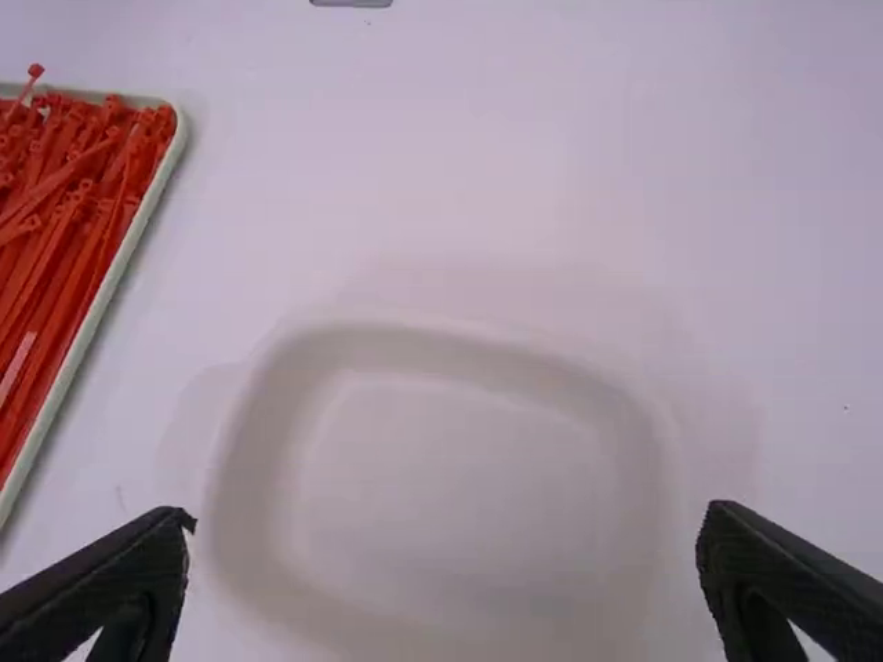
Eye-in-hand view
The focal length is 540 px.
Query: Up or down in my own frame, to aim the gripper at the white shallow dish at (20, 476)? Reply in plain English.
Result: In the end effector's frame, the vertical direction toward the white shallow dish at (20, 476) is down.
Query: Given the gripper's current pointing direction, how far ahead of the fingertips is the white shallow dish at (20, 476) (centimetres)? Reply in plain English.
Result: The forward offset of the white shallow dish at (20, 476) from the gripper's fingertips along the gripper's axis is 14.9 centimetres.
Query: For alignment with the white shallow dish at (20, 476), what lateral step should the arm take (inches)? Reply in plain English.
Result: The arm's lateral step to align the jaws with the white shallow dish at (20, 476) is 8.8 inches to the left.
